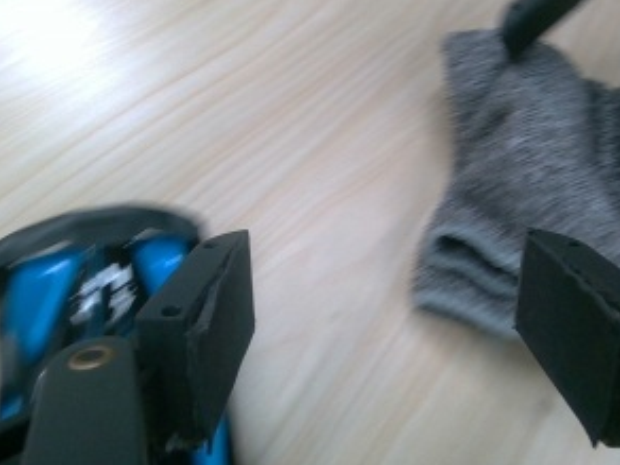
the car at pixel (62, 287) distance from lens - 5.9 inches.
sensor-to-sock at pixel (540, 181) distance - 6.8 inches.
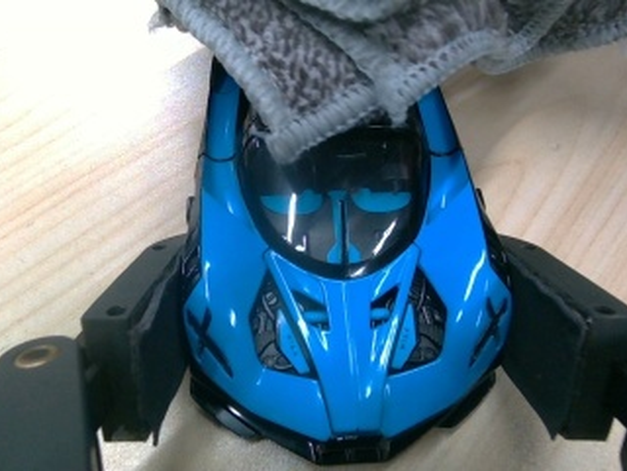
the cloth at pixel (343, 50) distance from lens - 3.1 inches.
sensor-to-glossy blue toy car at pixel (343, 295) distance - 3.0 inches.
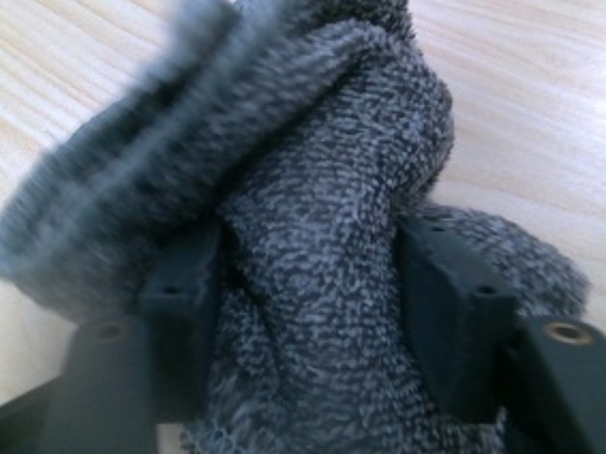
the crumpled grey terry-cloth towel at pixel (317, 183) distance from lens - 3.6 inches.
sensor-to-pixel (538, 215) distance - 5.8 inches.
